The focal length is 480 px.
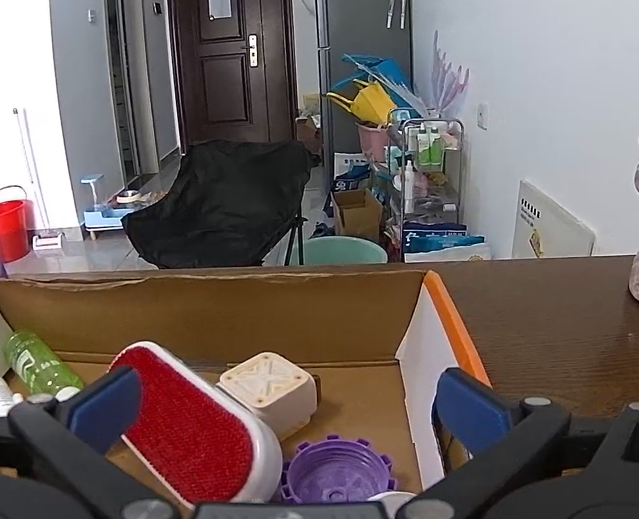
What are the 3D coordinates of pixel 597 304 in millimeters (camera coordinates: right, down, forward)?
(249, 40, 376)

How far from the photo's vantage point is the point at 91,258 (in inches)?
93.20

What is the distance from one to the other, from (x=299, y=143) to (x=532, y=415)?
58.81 inches

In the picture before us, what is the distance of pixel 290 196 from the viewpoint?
147.9cm

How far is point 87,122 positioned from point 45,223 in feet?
2.247

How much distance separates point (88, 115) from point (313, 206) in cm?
152.5

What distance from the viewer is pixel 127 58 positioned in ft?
11.068

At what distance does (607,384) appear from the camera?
0.926ft

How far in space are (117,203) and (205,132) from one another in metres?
1.972

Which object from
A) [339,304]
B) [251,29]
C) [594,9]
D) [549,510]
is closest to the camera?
[549,510]

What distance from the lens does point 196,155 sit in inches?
63.73

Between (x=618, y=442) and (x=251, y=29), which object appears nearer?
(x=618, y=442)

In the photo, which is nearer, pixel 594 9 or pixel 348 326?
pixel 348 326

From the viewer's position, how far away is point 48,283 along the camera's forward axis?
30.0cm

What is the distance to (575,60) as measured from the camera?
93.8 centimetres

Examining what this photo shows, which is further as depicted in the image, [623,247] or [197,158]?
[197,158]

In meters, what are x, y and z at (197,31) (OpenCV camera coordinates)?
(-1.129, -2.156, 4.069)

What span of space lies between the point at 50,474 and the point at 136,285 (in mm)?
246

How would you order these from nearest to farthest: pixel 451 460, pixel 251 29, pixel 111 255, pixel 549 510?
pixel 549 510 → pixel 451 460 → pixel 111 255 → pixel 251 29

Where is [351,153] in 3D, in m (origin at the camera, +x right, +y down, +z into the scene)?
(0.193, -0.630, 2.816)

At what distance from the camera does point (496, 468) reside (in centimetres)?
6.7

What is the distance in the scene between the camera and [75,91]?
244.9cm

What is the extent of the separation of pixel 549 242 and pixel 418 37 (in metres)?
1.781
